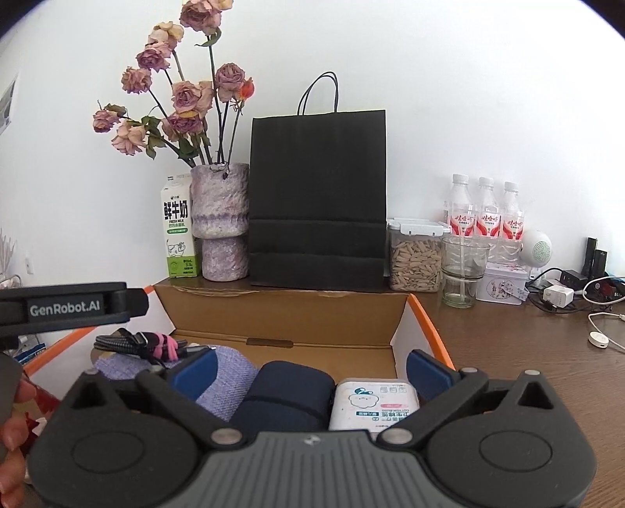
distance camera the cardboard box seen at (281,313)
Around 338 millimetres
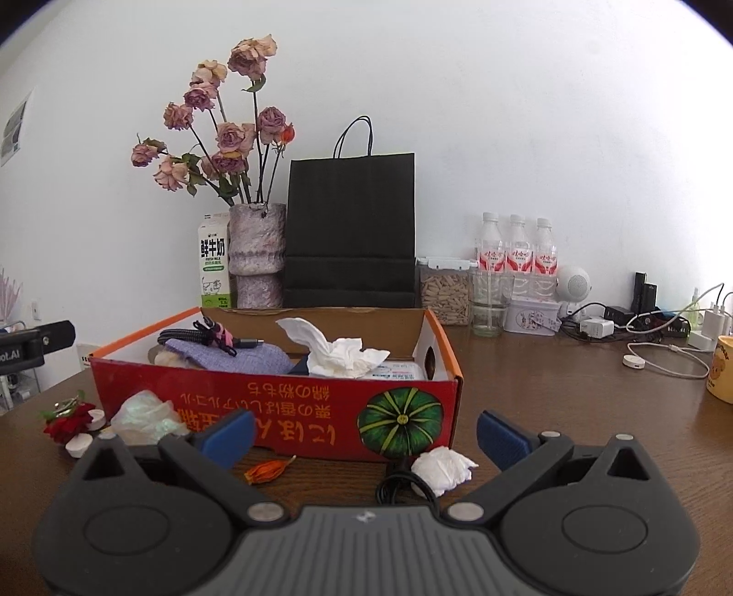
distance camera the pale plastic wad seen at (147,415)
Around 193 millimetres
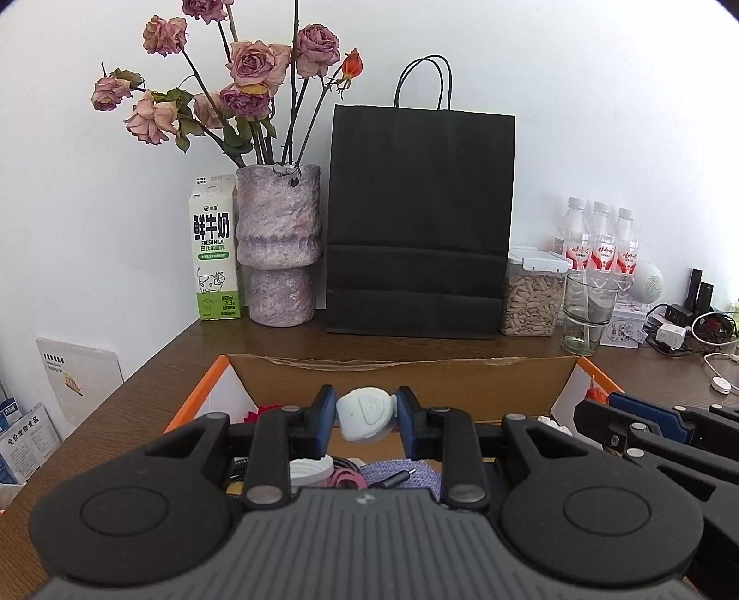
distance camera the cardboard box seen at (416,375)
Around 285 millimetres
